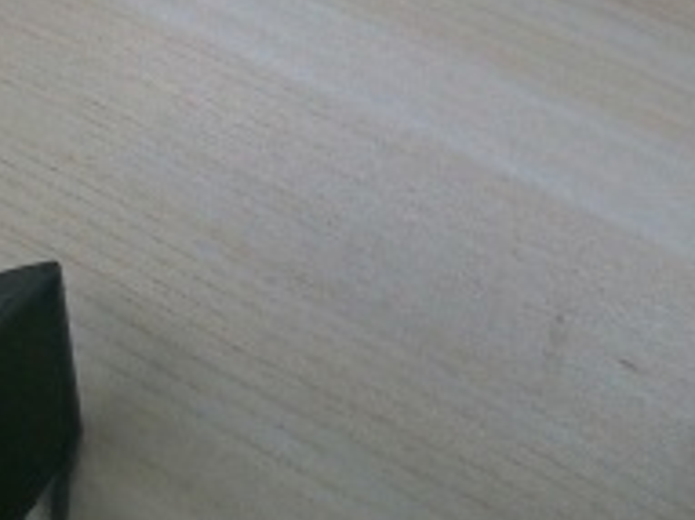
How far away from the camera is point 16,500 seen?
76 millimetres

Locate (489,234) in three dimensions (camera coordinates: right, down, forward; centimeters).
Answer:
(2.0, -0.4, 11.1)

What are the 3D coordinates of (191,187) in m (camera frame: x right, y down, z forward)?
(-0.023, -0.011, 0.116)

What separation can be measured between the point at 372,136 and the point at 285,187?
0.01 metres

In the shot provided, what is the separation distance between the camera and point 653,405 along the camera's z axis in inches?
3.94

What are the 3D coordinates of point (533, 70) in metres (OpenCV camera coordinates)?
(0.029, -0.030, 0.122)

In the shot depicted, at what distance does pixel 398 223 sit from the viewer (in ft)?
0.37

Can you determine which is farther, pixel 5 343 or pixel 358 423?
pixel 358 423

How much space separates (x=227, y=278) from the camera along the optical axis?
0.360 feet

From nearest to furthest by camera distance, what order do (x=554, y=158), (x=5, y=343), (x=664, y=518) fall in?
(x=5, y=343) < (x=664, y=518) < (x=554, y=158)

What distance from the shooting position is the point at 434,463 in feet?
0.32

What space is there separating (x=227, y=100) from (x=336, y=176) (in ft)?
0.07

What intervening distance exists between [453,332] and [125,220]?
0.160 feet

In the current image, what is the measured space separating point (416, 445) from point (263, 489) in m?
0.02

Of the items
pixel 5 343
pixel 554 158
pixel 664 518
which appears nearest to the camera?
pixel 5 343

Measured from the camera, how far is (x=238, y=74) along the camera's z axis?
0.407 feet

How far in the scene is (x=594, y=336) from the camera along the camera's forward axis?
0.342 feet

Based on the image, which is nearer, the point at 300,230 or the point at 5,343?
the point at 5,343

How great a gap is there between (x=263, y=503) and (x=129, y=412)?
0.069 feet

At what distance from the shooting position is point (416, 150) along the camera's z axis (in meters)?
0.12

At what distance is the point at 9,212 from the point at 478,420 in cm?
7.2

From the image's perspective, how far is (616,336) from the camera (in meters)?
0.10
